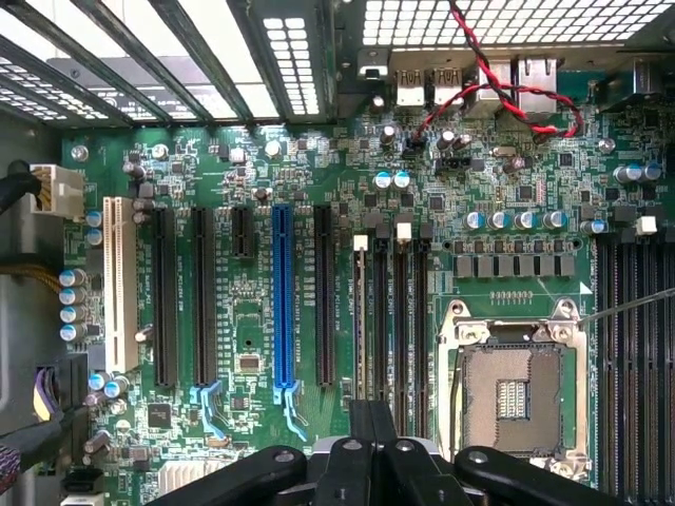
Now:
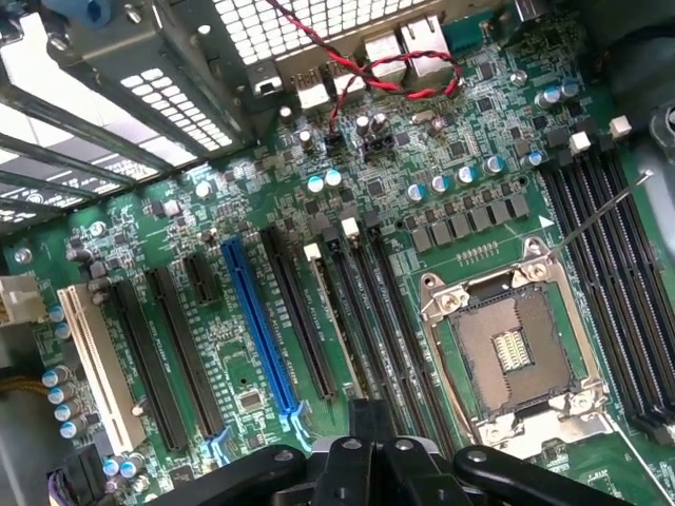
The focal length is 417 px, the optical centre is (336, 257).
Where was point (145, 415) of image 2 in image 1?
[144, 344]
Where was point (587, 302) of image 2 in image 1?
[598, 378]
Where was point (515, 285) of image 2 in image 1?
[536, 339]
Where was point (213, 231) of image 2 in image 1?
[269, 191]
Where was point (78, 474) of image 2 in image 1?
[65, 378]
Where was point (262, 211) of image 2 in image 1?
[321, 188]
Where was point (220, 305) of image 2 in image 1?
[252, 263]
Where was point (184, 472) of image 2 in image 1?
[162, 410]
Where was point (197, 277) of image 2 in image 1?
[241, 230]
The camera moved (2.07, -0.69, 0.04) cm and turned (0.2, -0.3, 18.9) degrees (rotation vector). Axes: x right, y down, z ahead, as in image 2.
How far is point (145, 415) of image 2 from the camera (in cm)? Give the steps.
Match in image 1: (144, 344)
Lens distortion: small
Corrected for the turn = (144, 344) rotated by (-0.2, 0.3, -18.9) degrees = (185, 402)
Parallax in x = 185 - 145 = 40 px
Pixels from centre = 185 - 336 = -151 px
Depth = (focal length * move right - pixels from centre * move ahead) / parallax = (417 * 2.07 - (-151) * 0.04) / 40 = (863.19 - (-6.04)) / 40 = 869.23 / 40 = 21.7 cm
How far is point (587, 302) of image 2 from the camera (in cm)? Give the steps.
Match in image 1: (598, 378)
Lens distortion: small
Corrected for the turn = (598, 378) rotated by (-0.2, 0.3, -18.9) degrees = (627, 288)
Parallax in x = 627 - 587 = 40 px
Pixels from centre = 627 - 336 = 291 px
Depth = (focal length * move right - pixels from centre * move ahead) / parallax = (417 * 2.07 - 291 * 0.04) / 40 = (863.19 - 11.64) / 40 = 851.55 / 40 = 21.3 cm
